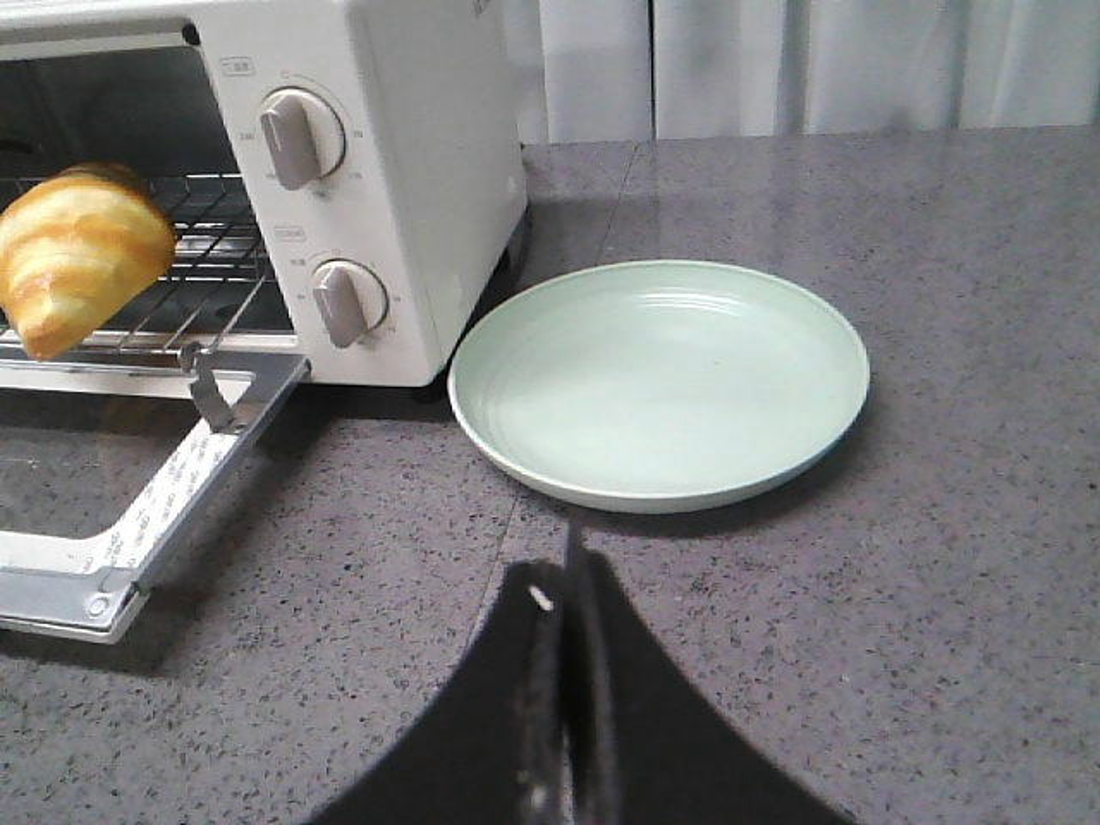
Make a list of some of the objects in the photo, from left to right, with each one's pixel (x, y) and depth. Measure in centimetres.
- croissant: [85, 241]; 37.7 cm
- white toaster oven: [341, 183]; 34.7 cm
- light green plate: [652, 387]; 42.5 cm

